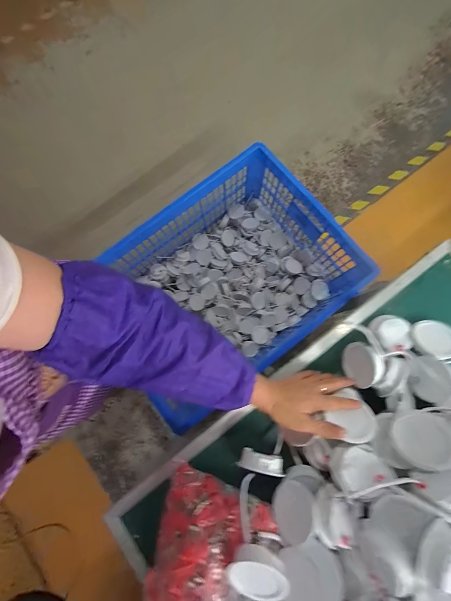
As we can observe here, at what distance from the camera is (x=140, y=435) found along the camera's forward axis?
116.5cm

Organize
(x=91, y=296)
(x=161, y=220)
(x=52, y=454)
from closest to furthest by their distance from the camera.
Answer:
(x=91, y=296)
(x=161, y=220)
(x=52, y=454)

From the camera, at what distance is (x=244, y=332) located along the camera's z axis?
3.443ft

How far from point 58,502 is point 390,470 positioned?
56.89 inches

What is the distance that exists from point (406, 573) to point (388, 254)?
4.356 feet

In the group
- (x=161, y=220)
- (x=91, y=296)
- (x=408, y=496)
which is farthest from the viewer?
(x=161, y=220)

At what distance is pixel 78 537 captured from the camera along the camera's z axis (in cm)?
111.7

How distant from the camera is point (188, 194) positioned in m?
0.874

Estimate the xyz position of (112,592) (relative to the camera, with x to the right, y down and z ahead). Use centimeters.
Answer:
(-46.2, 118.8, 103.4)

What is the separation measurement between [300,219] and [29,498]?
5.636 feet

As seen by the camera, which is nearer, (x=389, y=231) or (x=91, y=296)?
(x=91, y=296)

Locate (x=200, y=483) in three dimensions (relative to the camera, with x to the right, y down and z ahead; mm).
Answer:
(-38, 283, 391)

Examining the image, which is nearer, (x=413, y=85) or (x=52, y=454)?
(x=52, y=454)

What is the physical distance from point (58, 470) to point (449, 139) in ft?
8.349

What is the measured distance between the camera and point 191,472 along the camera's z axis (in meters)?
0.409

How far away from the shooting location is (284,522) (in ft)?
1.199

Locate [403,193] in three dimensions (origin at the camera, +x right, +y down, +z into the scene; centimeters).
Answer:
(92.1, -55.1, 131.2)

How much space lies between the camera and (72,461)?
124.4cm

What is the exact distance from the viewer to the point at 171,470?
429 mm

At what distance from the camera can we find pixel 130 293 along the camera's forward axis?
274mm

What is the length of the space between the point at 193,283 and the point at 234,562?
93.1 cm

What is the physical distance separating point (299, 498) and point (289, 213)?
3.176ft

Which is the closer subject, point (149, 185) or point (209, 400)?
point (209, 400)
